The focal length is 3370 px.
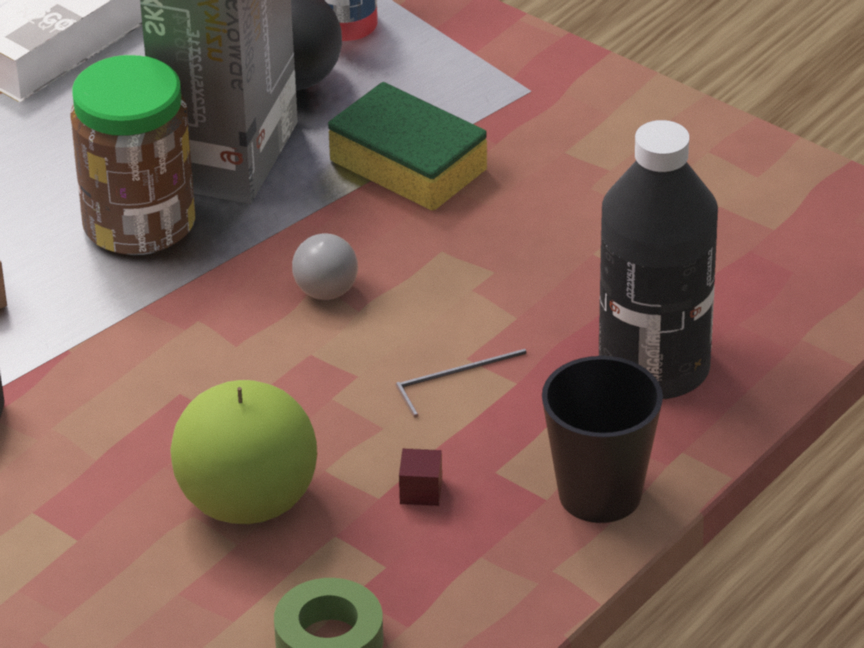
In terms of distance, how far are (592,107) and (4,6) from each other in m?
0.393

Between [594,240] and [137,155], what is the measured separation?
0.943 feet

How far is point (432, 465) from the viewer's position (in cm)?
189.4

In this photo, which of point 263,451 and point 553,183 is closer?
point 263,451

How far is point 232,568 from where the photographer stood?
186.6cm

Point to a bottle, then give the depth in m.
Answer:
(659, 263), 1.897 m

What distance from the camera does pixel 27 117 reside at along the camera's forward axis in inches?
85.85

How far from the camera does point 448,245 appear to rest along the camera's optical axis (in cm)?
207.5

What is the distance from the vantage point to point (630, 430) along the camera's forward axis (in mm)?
1835

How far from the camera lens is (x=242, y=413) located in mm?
1851

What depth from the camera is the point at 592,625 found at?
183.5 centimetres

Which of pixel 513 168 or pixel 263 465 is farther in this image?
pixel 513 168

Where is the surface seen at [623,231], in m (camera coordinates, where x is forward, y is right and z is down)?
(1.895, 0.108, -0.052)

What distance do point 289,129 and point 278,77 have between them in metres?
0.053

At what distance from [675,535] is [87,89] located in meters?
0.452

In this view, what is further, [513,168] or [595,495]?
[513,168]

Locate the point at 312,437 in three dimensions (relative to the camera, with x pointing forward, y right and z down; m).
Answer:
(1.872, -0.067, 0.063)

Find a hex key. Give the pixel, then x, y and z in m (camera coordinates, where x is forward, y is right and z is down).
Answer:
[449, 372], at (1.983, 0.010, 0.029)

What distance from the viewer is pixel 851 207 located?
2.097 metres
